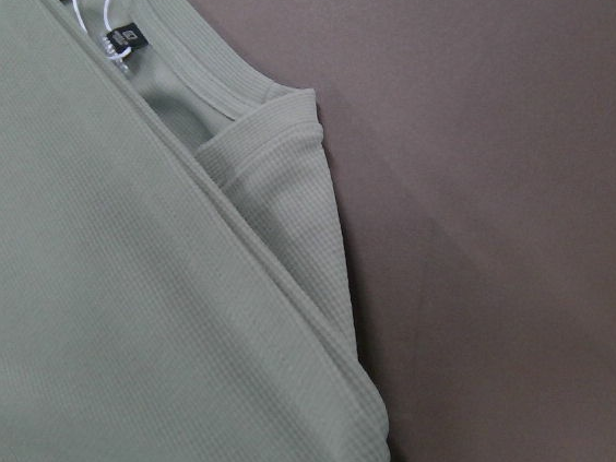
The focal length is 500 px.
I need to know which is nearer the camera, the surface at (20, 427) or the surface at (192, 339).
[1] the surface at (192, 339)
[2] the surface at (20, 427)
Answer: [1]
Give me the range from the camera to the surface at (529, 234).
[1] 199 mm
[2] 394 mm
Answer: [1]
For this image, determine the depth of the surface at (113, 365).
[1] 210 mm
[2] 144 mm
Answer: [1]
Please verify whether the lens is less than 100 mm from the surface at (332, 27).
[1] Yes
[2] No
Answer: [2]
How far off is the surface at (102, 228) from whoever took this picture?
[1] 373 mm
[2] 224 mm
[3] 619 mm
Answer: [2]
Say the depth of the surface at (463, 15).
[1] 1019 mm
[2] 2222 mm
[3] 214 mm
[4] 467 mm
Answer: [3]
